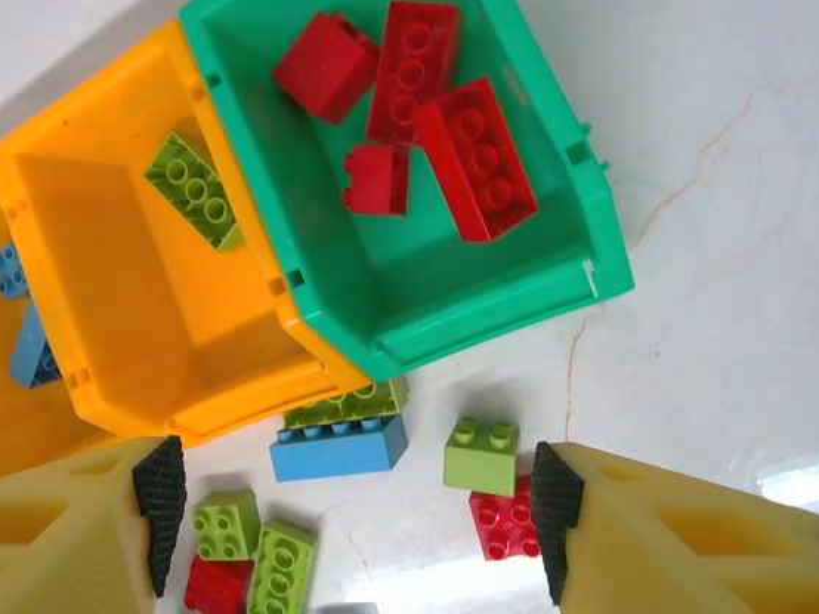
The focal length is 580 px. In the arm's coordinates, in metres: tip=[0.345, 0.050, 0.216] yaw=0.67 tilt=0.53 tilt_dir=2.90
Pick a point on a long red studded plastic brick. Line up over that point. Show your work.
Long red studded plastic brick: pixel (463, 129)
Where the gripper would land: (486, 320)
Error right in the picture ≈ -0.011 m
Error up in the picture ≈ 0.080 m
Picture right, in the arm's axes = (cos(yaw), sin(yaw)) = (cos(0.67), sin(0.67)) = (0.784, 0.621)
Picture up, in the arm's axes = (-sin(yaw), cos(yaw)) = (-0.621, 0.784)
Move = error right * picture right + error up * picture up = -0.011 * (0.784, 0.621) + 0.080 * (-0.621, 0.784) = (-0.058, 0.056) m
Goal = tip + move = (0.345, 0.050) + (-0.058, 0.056) = (0.287, 0.106) m
Distance to move = sqrt((-0.058)^2 + 0.056^2) = 0.081 m
Lined up before the move (within 0.02 m)? 0.081 >= 0.02, so no
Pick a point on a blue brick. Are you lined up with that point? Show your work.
Blue brick: pixel (361, 444)
Where the gripper would land: (486, 320)
Error right in the picture ≈ -0.059 m
Error up in the picture ≈ -0.065 m
Picture right, in the arm's axes = (cos(yaw), sin(yaw)) = (cos(0.67), sin(0.67)) = (0.784, 0.621)
Picture up, in the arm's axes = (-sin(yaw), cos(yaw)) = (-0.621, 0.784)
Move = error right * picture right + error up * picture up = -0.059 * (0.784, 0.621) + (-0.065) * (-0.621, 0.784) = (-0.006, -0.088) m
Goal = tip + move = (0.345, 0.050) + (-0.006, -0.088) = (0.339, -0.038) m
Distance to move = sqrt((-0.006)^2 + (-0.088)^2) = 0.088 m
Lined up (within 0.02 m)? 0.088 >= 0.02, so no
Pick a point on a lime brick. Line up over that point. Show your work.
Lime brick: pixel (479, 450)
Where the gripper would land: (486, 320)
Error right in the picture ≈ -0.004 m
Error up in the picture ≈ -0.061 m
Picture right, in the arm's axes = (cos(yaw), sin(yaw)) = (cos(0.67), sin(0.67)) = (0.784, 0.621)
Picture up, in the arm's axes = (-sin(yaw), cos(yaw)) = (-0.621, 0.784)
Move = error right * picture right + error up * picture up = -0.004 * (0.784, 0.621) + (-0.061) * (-0.621, 0.784) = (0.035, -0.050) m
Goal = tip + move = (0.345, 0.050) + (0.035, -0.050) = (0.380, 0.000) m
Distance to move = sqrt(0.035^2 + (-0.050)^2) = 0.061 m
Lined up before the move (within 0.02 m)? 0.061 >= 0.02, so no
